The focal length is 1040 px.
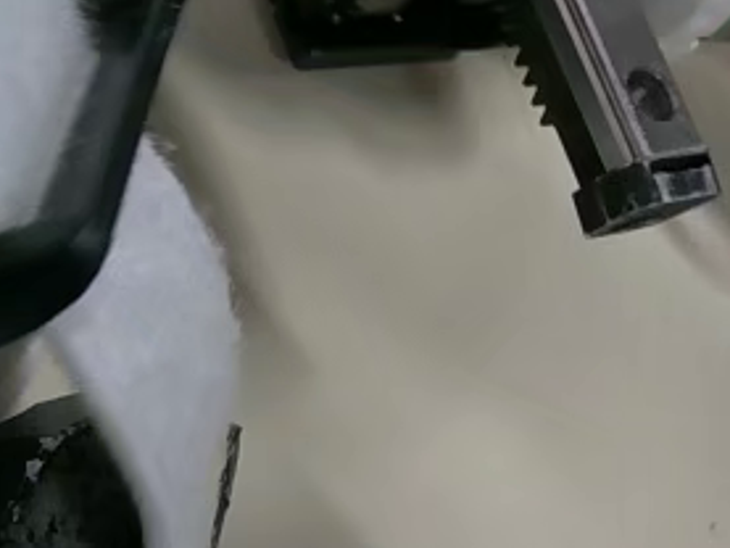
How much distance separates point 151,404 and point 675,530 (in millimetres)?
112

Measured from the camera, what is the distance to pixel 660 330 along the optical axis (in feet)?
0.587

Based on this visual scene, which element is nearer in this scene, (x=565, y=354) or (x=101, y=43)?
(x=101, y=43)

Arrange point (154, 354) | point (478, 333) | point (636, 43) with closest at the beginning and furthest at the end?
point (154, 354), point (636, 43), point (478, 333)

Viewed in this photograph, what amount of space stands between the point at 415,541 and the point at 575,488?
31 mm

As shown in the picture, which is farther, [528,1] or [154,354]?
[528,1]

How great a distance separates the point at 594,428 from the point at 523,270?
28mm

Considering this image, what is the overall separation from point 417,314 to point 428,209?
19 mm

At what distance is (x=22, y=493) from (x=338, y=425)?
0.071 meters

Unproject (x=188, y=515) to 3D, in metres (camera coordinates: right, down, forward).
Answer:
(-0.013, 0.018, 0.077)

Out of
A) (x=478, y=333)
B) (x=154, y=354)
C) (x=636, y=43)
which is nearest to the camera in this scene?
(x=154, y=354)

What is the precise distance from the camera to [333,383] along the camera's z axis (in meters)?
0.139

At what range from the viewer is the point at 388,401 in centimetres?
14.2

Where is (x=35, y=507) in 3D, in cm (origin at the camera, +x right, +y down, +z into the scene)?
(-2.1, 1.5, 6.8)

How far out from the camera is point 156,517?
0.074 meters

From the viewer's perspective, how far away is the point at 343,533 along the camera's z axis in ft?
0.423

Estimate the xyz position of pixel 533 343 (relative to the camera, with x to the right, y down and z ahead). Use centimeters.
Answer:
(2.7, 1.1, 16.1)

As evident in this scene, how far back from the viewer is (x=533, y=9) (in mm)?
103

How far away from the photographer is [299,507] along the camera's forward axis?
0.418ft

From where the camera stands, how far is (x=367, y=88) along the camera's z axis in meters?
0.165

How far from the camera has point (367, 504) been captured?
13.3cm

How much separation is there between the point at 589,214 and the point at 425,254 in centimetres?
5.7
